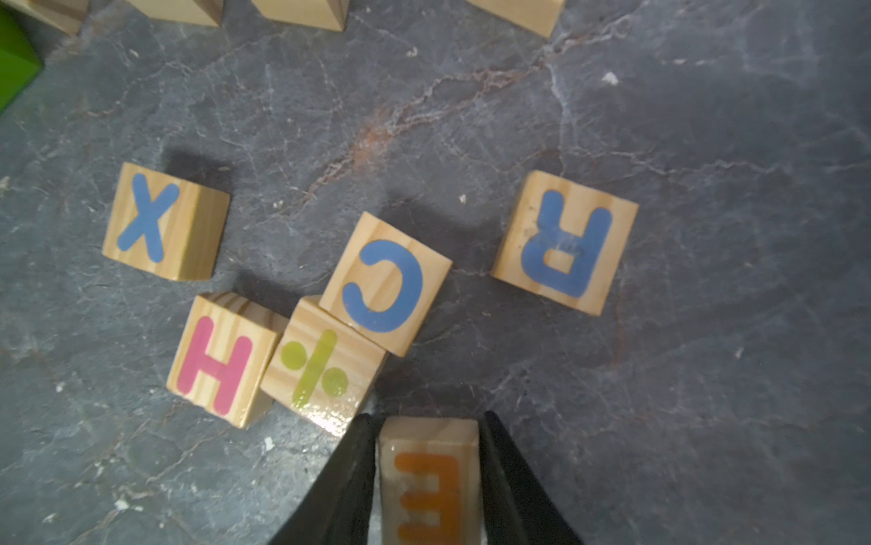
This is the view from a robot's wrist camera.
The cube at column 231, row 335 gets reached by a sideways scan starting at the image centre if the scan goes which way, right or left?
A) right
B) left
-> B) left
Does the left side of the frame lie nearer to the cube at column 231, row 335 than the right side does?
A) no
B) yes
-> B) yes
